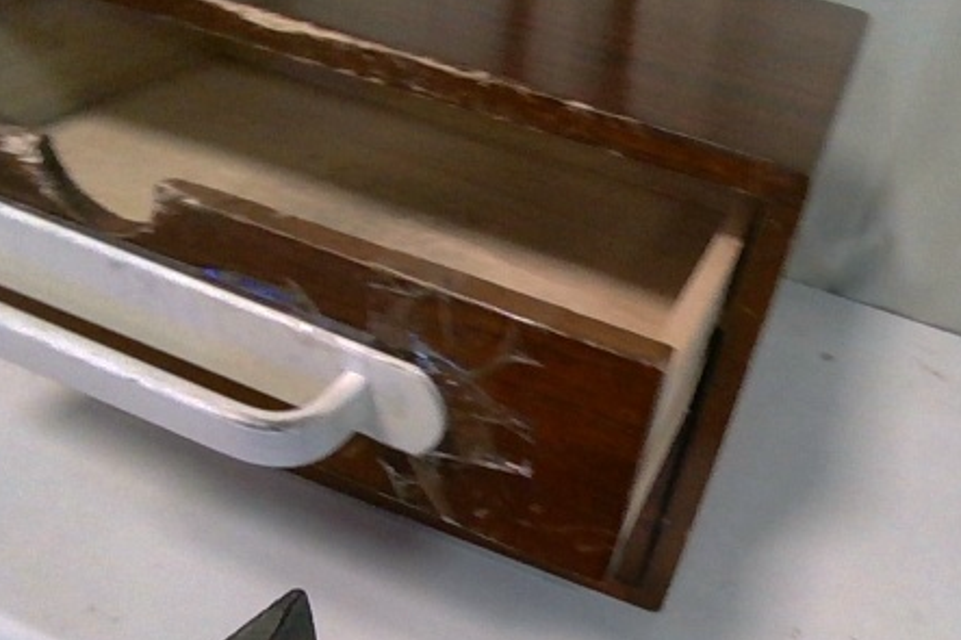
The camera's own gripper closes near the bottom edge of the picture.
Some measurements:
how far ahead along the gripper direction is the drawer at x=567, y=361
about 0.106 meters
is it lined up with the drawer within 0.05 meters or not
yes
